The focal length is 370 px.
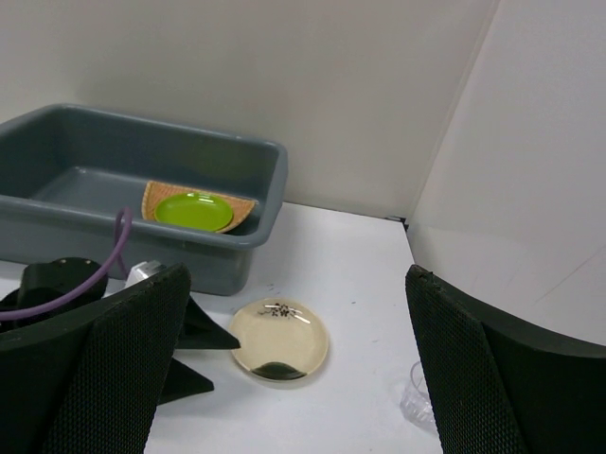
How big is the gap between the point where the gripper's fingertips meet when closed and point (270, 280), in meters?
0.530

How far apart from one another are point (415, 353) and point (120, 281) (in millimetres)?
489

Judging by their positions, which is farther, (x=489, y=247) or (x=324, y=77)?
(x=324, y=77)

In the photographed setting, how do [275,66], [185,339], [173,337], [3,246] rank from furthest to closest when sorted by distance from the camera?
[275,66] > [3,246] > [185,339] > [173,337]

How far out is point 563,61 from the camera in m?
0.473

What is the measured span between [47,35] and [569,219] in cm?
93.8

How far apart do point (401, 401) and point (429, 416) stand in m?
0.041

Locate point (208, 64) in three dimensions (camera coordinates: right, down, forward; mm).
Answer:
(-206, -321, 743)

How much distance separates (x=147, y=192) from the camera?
74.2 cm

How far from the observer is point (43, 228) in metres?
0.531

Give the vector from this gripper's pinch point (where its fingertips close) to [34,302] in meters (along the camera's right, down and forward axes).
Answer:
(-0.240, 0.050, 0.178)

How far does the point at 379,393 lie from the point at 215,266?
302mm

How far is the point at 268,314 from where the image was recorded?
59.6 centimetres

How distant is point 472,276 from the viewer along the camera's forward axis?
60.4 centimetres

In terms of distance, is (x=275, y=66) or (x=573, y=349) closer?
(x=573, y=349)

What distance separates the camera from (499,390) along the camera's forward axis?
0.074 m

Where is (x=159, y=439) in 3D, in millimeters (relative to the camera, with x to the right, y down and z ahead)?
(-175, 249, 425)

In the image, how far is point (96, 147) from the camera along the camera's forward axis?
2.671ft

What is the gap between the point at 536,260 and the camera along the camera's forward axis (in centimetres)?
46.2

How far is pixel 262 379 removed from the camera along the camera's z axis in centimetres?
50.8

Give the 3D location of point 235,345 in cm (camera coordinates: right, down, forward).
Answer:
(-9.1, 14.5, 44.2)

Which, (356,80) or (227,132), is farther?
(227,132)

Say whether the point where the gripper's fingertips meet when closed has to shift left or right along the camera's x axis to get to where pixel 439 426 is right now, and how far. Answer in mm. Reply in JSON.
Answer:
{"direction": "right", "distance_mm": 44}

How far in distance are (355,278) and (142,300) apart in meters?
0.626

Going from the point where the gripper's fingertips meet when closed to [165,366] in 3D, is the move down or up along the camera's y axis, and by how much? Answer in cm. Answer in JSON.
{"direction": "down", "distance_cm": 2.9}

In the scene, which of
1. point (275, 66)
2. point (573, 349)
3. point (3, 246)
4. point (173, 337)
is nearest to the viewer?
point (573, 349)

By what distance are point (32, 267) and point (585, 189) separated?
0.568 m
